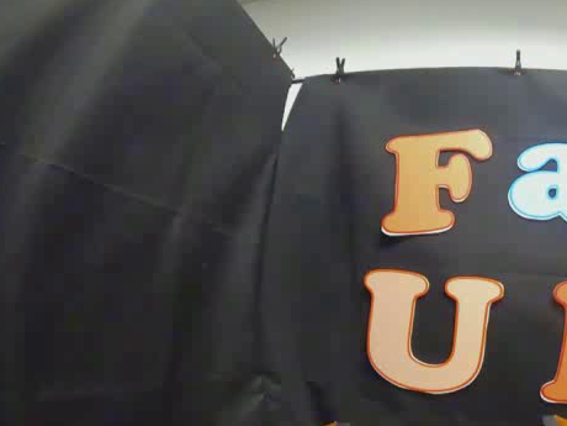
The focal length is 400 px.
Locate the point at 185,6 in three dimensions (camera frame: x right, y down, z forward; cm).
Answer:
(-29.7, -55.5, 83.1)

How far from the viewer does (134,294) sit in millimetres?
690

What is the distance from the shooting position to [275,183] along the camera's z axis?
114.4 cm

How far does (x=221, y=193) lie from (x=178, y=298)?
1.004ft

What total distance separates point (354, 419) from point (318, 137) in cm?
88.5

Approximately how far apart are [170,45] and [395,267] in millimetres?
798

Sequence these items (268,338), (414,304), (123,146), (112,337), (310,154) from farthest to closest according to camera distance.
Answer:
(310,154), (268,338), (414,304), (123,146), (112,337)

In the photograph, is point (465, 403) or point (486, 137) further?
point (486, 137)

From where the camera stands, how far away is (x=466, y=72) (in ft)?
3.44

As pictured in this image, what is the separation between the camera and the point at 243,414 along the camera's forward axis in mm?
832

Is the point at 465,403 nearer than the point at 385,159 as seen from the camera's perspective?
Yes

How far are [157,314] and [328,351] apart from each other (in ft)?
1.44

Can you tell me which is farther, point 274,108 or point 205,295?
point 274,108

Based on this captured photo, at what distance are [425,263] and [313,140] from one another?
1.826 ft

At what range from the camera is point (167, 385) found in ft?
2.26

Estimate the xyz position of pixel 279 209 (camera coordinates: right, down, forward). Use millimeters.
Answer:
(-13, -12, 1099)

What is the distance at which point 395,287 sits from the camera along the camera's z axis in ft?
2.85

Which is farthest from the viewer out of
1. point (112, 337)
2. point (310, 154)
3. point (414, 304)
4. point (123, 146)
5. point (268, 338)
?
point (310, 154)

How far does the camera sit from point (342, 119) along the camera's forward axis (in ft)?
3.91

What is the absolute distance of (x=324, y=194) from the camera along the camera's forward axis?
1090 mm

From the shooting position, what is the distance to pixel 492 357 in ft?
2.20

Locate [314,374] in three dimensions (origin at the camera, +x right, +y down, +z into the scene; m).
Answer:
(0.054, 0.451, 0.912)

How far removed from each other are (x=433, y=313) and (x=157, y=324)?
1.920ft
